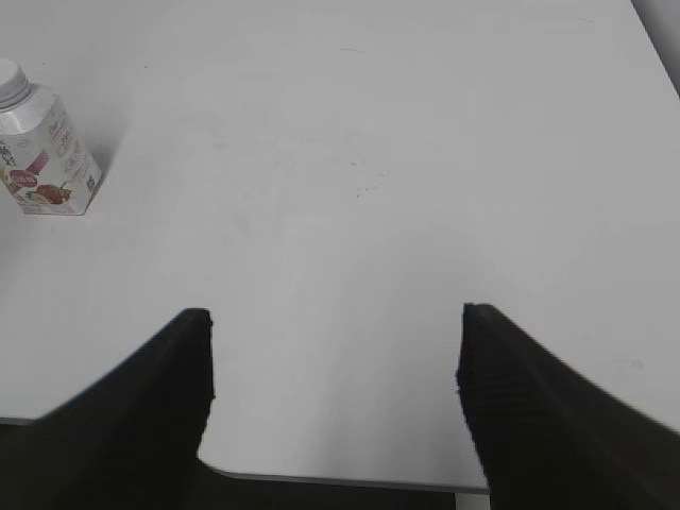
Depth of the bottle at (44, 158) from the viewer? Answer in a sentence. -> Its depth is about 397 mm.
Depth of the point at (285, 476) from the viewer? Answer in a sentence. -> Its depth is about 318 mm.
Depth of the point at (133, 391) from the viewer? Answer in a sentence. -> Its depth is about 83 mm.
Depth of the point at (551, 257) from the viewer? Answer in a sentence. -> Its depth is about 407 mm.
